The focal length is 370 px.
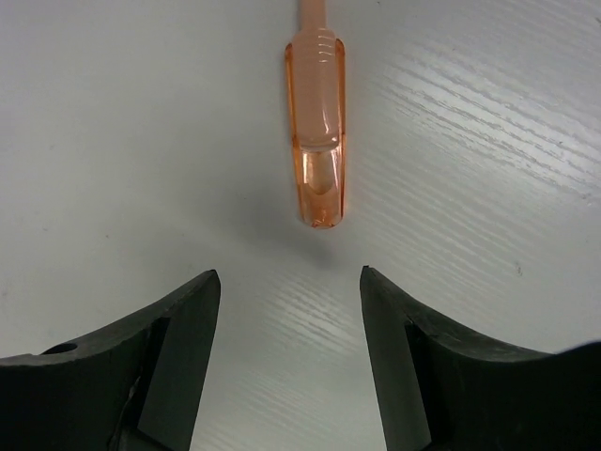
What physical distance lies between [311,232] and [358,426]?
0.114 metres

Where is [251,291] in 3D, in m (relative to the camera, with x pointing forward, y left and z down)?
(0.198, 0.027, 0.034)

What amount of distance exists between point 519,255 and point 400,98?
0.307 feet

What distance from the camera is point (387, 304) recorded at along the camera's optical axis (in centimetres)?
10.4

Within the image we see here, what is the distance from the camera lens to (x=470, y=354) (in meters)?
0.064

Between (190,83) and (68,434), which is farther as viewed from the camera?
(190,83)

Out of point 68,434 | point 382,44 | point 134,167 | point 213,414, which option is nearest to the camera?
point 68,434

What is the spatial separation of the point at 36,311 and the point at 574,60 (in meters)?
0.305

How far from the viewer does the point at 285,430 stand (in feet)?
0.702

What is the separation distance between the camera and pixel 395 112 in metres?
0.169

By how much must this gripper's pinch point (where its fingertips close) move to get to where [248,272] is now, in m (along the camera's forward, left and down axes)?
(0.046, 0.023, 0.004)

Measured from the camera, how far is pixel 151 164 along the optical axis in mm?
189

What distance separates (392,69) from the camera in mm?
166

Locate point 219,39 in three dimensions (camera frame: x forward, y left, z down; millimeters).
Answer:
(172, 39, -88)

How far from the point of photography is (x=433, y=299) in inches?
7.33

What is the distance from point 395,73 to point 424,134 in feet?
0.100

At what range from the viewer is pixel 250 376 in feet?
0.686

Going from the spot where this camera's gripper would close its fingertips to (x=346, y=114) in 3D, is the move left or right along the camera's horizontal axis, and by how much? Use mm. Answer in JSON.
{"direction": "right", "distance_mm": 26}

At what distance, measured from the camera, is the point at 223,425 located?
0.717ft

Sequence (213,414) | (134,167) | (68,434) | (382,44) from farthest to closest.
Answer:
(213,414), (134,167), (382,44), (68,434)

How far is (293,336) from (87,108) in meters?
0.159

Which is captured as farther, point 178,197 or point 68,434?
point 178,197

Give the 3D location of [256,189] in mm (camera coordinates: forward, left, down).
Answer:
(185, 23, -19)

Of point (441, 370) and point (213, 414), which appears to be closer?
point (441, 370)

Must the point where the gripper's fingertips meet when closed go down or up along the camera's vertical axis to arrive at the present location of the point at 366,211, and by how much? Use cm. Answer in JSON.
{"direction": "up", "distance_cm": 2.7}

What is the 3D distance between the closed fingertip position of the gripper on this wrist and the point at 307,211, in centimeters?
3.9

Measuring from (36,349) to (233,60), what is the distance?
0.206 m
